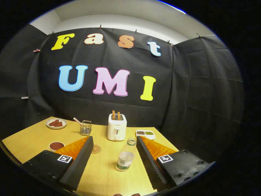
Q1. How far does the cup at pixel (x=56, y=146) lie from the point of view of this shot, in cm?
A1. 23.1cm

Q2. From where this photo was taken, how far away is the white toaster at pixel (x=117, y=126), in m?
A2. 0.510m

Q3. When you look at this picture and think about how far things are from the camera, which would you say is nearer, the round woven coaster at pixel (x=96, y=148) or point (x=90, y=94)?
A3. the round woven coaster at pixel (x=96, y=148)

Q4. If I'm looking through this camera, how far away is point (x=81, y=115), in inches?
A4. 30.5in

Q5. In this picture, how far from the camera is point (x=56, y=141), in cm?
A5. 33.5cm

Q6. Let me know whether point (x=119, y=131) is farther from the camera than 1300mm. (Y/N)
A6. N

